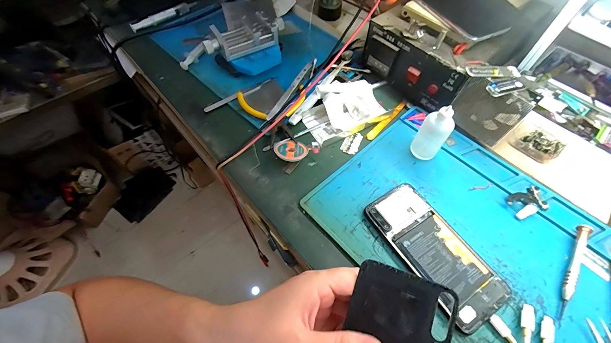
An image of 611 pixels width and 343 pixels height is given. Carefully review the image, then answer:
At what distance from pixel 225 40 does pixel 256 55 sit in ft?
0.17

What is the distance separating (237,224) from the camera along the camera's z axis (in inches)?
43.00

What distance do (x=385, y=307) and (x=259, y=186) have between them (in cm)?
20.7

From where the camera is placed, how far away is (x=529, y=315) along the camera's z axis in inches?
10.50

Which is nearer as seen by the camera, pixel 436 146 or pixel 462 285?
pixel 462 285

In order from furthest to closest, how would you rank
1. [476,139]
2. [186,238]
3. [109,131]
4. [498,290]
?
[109,131] > [186,238] > [476,139] > [498,290]

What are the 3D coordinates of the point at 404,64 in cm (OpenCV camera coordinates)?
(14.4, -15.7, 39.5)

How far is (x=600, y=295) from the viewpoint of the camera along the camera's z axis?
0.28 meters

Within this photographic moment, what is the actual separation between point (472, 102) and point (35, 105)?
102.3 centimetres

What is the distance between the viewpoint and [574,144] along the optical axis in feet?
1.26

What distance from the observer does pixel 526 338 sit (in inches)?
10.07

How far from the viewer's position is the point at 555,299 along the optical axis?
0.28 metres

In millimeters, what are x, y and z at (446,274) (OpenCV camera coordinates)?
(149, 109, 287)

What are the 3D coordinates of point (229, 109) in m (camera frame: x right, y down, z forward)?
(-0.118, -0.097, 0.422)

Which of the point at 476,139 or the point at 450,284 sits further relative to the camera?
the point at 476,139

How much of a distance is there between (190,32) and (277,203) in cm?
40.2

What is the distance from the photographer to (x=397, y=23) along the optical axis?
392 mm

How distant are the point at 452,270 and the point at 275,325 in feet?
0.67

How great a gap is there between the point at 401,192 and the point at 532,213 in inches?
6.12

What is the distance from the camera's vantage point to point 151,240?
3.361ft

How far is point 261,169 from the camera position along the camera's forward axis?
0.36 metres

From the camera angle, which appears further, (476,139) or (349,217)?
(476,139)

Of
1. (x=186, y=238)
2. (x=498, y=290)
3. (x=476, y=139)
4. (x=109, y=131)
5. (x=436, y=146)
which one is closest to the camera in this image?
(x=498, y=290)
